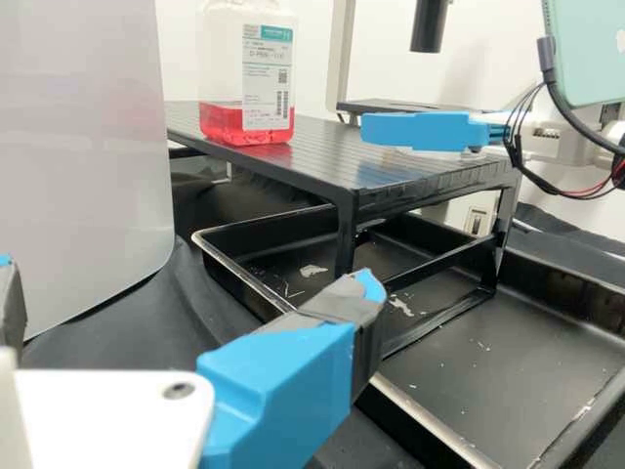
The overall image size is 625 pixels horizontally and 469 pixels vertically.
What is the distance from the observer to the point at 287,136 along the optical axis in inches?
16.65

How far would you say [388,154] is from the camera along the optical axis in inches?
15.34

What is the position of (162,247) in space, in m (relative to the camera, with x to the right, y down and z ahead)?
(-0.154, 0.012, 0.457)

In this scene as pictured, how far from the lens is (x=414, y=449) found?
263 millimetres

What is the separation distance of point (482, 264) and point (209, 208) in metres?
0.42

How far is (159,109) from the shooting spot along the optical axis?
413 millimetres

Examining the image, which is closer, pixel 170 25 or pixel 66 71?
pixel 66 71

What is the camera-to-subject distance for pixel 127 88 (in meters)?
0.38

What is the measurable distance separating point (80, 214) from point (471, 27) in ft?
2.34

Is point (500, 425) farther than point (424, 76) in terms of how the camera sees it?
No

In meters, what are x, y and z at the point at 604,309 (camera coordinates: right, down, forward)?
(0.271, 0.067, 0.409)

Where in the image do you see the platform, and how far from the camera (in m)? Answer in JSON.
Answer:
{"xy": [332, 156], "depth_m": 0.370}

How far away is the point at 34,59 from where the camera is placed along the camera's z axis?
0.30m

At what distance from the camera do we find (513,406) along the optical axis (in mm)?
320

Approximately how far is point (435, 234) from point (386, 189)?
283 mm

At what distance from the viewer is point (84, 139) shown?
35.1 centimetres

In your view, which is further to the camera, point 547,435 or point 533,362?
point 533,362

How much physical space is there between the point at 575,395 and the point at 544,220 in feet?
1.37
